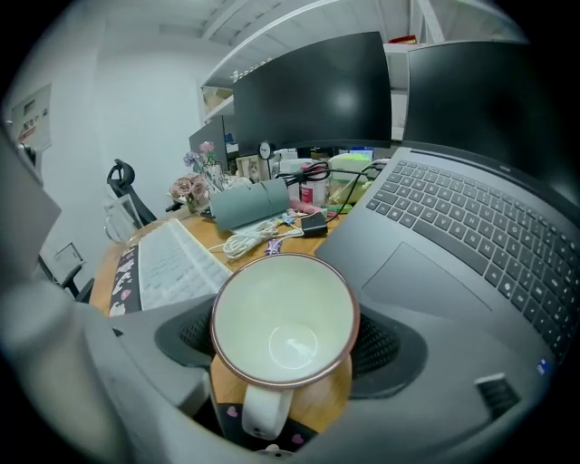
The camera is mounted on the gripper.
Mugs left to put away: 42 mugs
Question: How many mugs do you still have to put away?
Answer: 42 mugs

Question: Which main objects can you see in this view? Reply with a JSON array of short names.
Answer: ["mug", "laptop", "monitor", "keyboard", "office chair", "flowers", "cables", "desk"]

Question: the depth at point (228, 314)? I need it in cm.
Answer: 7.9

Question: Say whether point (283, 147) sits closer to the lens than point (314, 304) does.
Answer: No

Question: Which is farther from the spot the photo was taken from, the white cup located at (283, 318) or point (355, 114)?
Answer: point (355, 114)

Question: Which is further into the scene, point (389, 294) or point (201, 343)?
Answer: point (389, 294)

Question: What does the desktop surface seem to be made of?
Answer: It seems to be made of wood or a wood-look material.

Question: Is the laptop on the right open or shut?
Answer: It is open.

